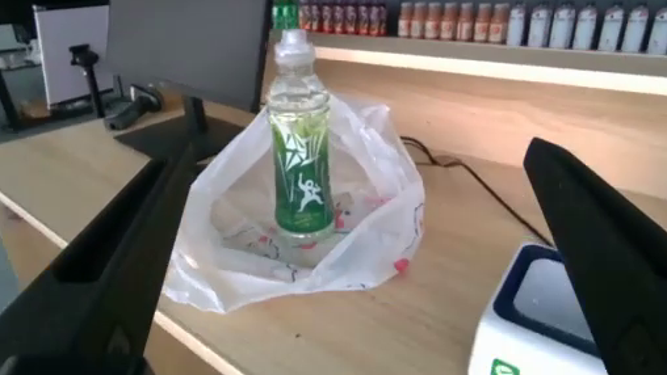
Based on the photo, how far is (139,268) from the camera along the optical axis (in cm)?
8.5

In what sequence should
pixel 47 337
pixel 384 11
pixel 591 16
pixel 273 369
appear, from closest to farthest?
pixel 47 337 < pixel 273 369 < pixel 591 16 < pixel 384 11

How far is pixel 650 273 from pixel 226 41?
626 millimetres

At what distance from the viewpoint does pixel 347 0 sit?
7.559ft

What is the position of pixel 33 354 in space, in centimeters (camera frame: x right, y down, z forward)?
(-4.2, 2.4, 6.2)

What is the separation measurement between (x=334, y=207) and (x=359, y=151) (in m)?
0.08

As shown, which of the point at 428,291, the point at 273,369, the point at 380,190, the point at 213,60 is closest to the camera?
the point at 273,369

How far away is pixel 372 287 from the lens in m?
0.41

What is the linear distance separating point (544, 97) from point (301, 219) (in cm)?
38.9

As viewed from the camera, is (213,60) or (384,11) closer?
(213,60)

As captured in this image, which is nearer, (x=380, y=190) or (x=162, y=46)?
(x=380, y=190)

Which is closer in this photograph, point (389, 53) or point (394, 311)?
point (394, 311)

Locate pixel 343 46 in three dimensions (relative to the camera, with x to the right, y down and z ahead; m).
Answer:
(0.016, -0.219, 0.665)

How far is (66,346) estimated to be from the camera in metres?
0.06

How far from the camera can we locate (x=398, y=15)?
2.35 metres

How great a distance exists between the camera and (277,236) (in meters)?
0.50

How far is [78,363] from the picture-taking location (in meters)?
0.07

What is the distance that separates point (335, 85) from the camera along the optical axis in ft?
2.62

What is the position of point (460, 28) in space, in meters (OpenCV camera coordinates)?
(0.609, -0.763, 2.044)

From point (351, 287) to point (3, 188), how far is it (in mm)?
603

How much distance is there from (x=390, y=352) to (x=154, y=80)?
638mm

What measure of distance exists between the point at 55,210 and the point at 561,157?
66.2 cm

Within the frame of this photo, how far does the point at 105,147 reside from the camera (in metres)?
0.79
